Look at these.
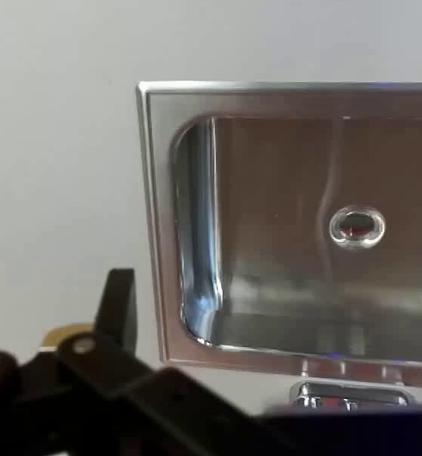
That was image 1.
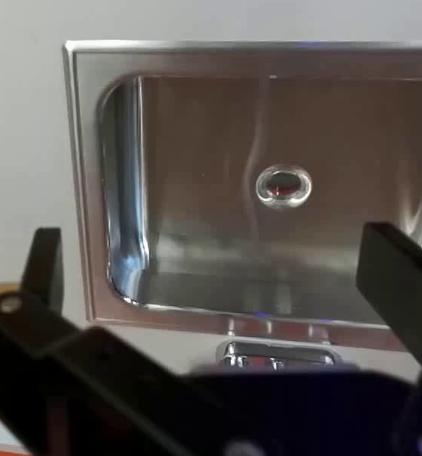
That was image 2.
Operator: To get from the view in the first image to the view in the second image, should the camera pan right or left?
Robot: Right.
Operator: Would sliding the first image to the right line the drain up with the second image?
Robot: No.
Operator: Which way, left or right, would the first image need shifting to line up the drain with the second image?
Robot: Left.
